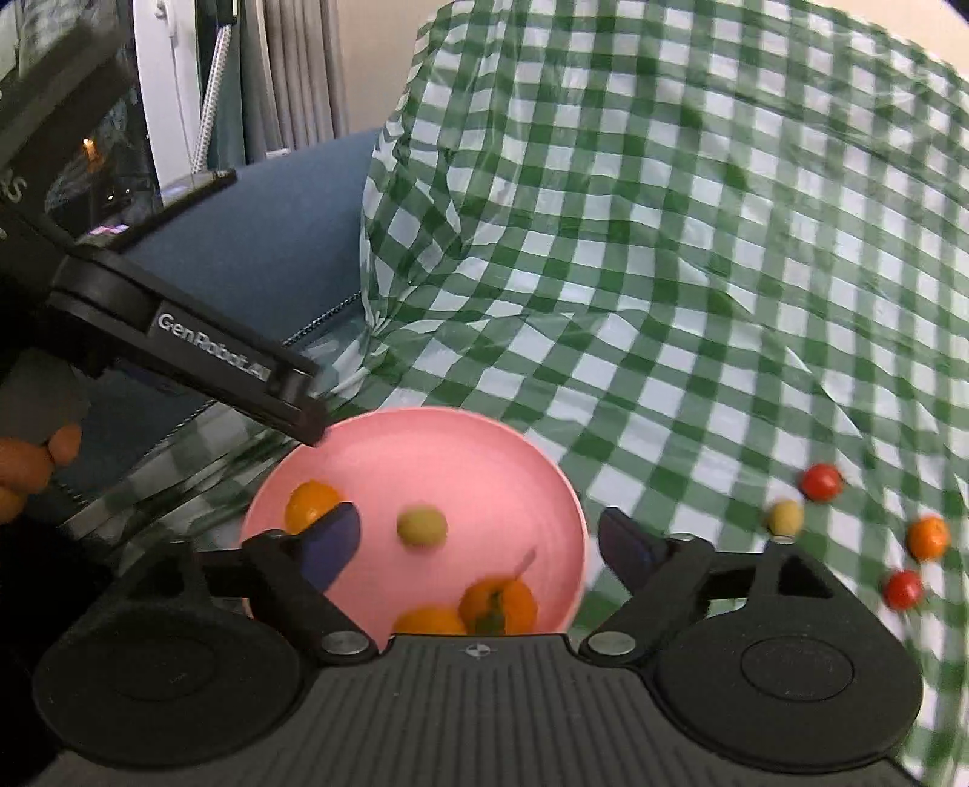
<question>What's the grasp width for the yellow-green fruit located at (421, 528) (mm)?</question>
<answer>30 millimetres</answer>
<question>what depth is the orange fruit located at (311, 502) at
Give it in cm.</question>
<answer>24.2 centimetres</answer>
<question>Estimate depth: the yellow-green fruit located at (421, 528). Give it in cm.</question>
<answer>24.9 centimetres</answer>
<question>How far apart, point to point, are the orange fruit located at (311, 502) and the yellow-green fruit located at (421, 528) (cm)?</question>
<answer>6.5 centimetres</answer>
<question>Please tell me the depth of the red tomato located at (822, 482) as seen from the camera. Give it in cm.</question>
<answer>26.1 centimetres</answer>
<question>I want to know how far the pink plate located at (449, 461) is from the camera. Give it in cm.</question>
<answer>29.4 centimetres</answer>
